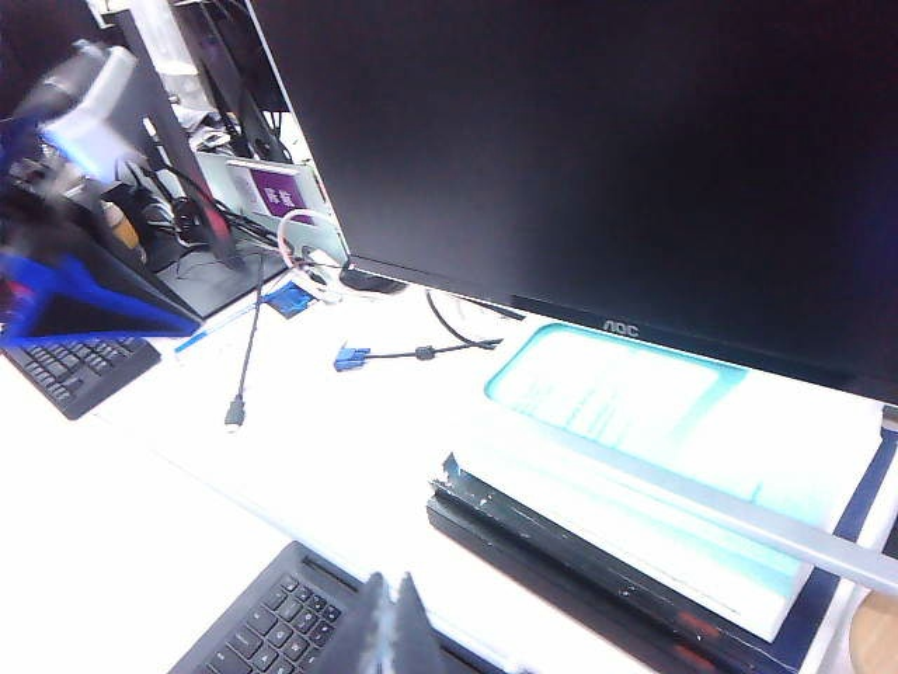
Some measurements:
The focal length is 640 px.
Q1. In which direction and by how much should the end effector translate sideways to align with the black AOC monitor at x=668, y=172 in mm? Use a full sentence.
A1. The lateral shift required before the jaws line up with the black AOC monitor at x=668, y=172 is 107 mm right.

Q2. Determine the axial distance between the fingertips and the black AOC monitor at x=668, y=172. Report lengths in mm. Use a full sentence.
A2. The forward distance from the fingertips along the tool axis to the black AOC monitor at x=668, y=172 is 249 mm.

